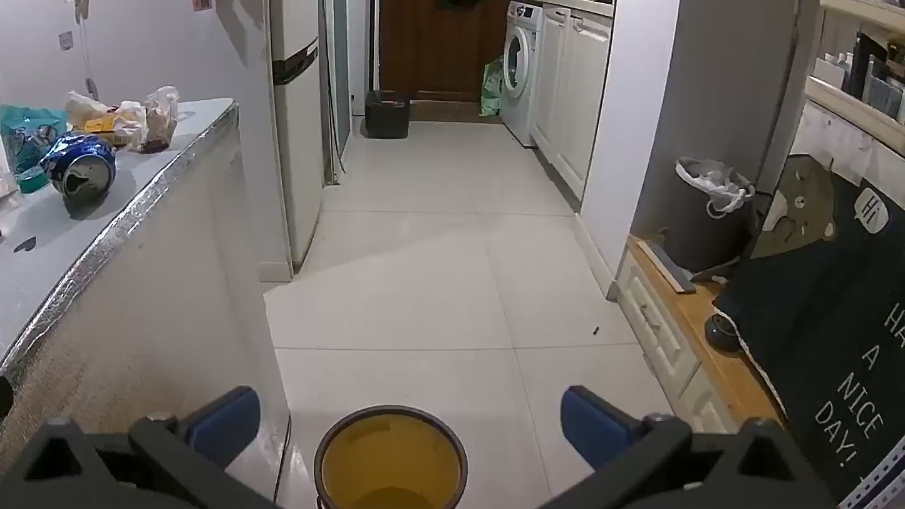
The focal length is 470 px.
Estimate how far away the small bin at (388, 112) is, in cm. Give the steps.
Real span ≈ 25.1 cm
Edge pixels: (365, 114), (409, 115)
Span in the image = √((409 - 365)² + (115 - 114)²) = 44 px
Distance = focal length × real span / span in the image = 470 × 25.1 / 44 = 268.1 cm
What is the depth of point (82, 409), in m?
0.282
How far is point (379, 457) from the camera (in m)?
0.861
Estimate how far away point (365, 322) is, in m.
1.366
